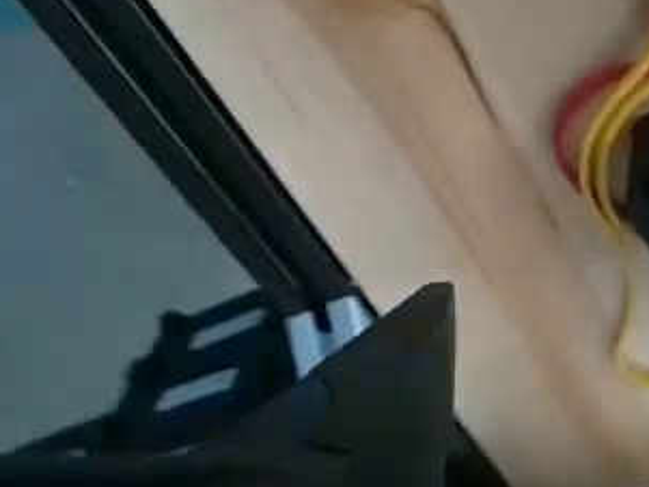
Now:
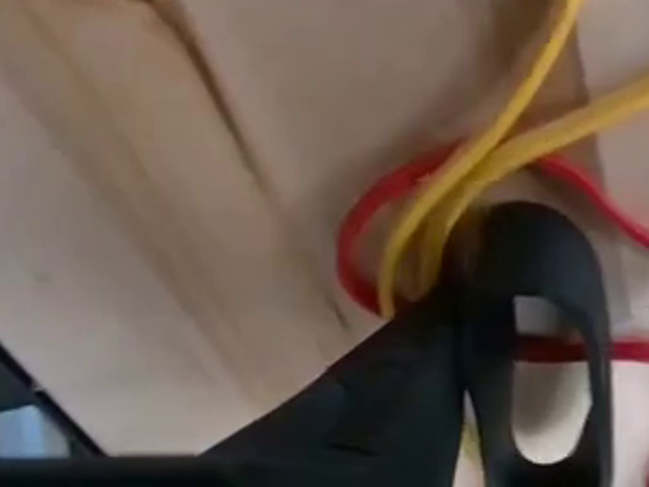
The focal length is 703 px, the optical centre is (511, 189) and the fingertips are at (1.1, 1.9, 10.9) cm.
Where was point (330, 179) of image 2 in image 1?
[540, 109]
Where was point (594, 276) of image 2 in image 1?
out of view
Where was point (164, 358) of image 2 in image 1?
[435, 254]
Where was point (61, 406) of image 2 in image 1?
[367, 296]
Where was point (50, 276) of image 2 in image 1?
[366, 202]
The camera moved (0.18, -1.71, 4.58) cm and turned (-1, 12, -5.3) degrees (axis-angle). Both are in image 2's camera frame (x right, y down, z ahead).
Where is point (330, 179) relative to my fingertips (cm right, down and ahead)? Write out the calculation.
Same point in image 1: (540, 109)
Lens distortion: small
Corrected for the turn = (540, 109) rotated by (1, -12, 5.3) degrees = (400, 92)
Shift in y = 92 - 179 = -87 px
Pixels from centre = 92 - 189 = -97 px
Depth = (focal length × move down - pixels from centre × move ahead) / shift = (703 × (-1.71) - (-97) × 4.58) / (-87) = (-1202.13 - (-444.26)) / (-87) = -757.87 / (-87) = 8.7 cm
Right of the camera = (x - centre x) × depth / focal length = (330 - 511) × 8.7 / 703 = -2.2 cm
Down from the camera = (y - centre y) × depth / focal length = (179 - 189) × 8.7 / 703 = -0.1 cm
Offset = (right, down, depth) - fingertips = (-2.2, -0.1, 8.7) - (1.1, 1.9, 10.9) = (-3.3, -2.0, -2.2) cm
Is that point where the fingertips would close? no
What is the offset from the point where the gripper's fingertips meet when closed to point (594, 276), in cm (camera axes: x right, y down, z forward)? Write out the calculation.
Same point in image 1: out of view, so can't triangulate
Estimated depth ≈ 10.3 cm
Right of the camera = (x - centre x) × depth / focal length = (594 - 511) × 10.3 / 703 = 1.2 cm
Down from the camera = (y - centre y) × depth / focal length = (276 - 189) × 10.3 / 703 = 1.3 cm
Offset = (right, down, depth) - fingertips = (1.2, 1.3, 10.3) - (1.1, 1.9, 10.9) = (0.1, -0.6, -0.6) cm
Is that point where the fingertips would close? yes
